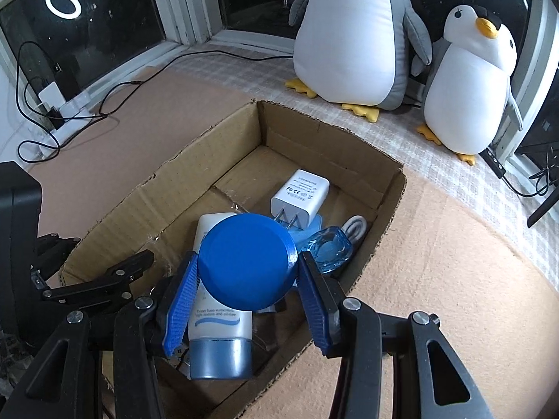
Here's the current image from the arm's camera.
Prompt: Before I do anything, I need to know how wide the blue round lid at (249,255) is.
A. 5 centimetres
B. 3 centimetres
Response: A.

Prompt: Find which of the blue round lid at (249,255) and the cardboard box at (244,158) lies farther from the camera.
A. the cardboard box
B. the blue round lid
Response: A.

